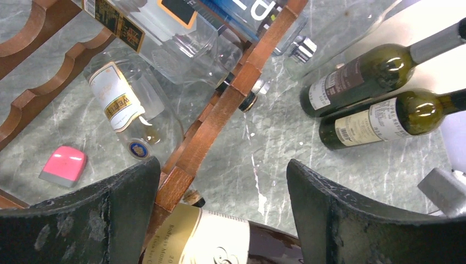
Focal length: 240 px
[request] how far till the fingertips are even with the wine rack @ (220, 119)
Don't guess: give "can't see it" if it isn't shown.
[reply] 1.7 in
